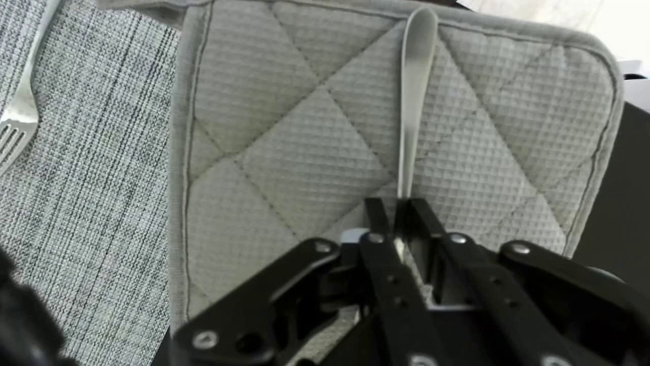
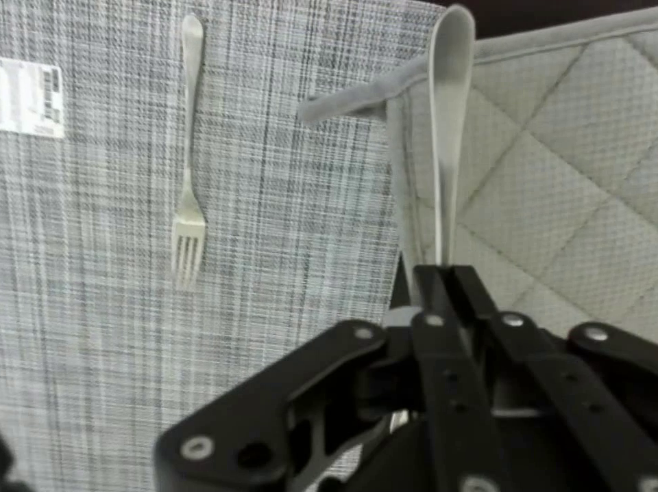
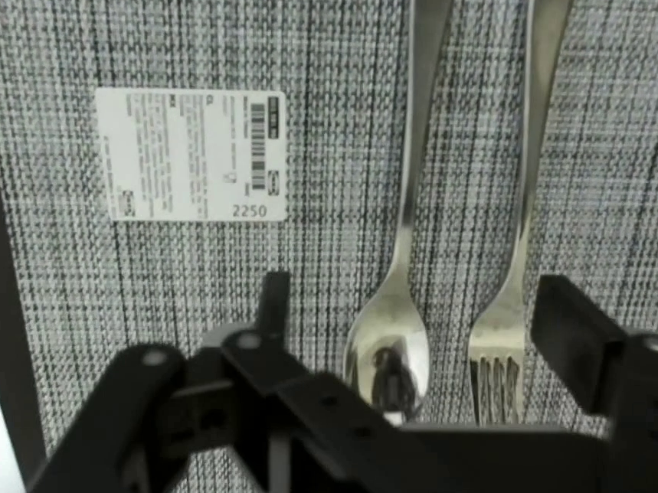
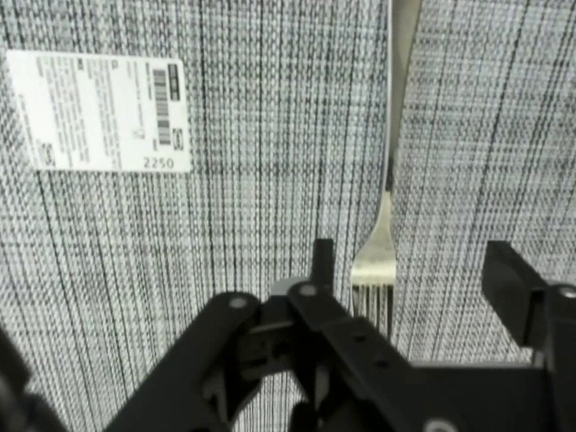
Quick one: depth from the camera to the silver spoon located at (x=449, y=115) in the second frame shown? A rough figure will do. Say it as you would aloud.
Sixteen centimetres.
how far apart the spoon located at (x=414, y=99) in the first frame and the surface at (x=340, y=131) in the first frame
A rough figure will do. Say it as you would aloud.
Three centimetres.
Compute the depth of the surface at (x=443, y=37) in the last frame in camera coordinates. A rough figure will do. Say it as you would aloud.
Seventeen centimetres.
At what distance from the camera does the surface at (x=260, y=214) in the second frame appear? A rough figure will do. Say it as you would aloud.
Thirty-six centimetres.
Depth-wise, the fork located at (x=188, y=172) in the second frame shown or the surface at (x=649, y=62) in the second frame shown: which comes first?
The surface at (x=649, y=62) in the second frame shown.
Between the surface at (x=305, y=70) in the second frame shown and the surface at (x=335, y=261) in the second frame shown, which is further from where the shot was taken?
The surface at (x=335, y=261) in the second frame shown.
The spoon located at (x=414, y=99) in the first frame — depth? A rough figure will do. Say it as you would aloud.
Sixteen centimetres.
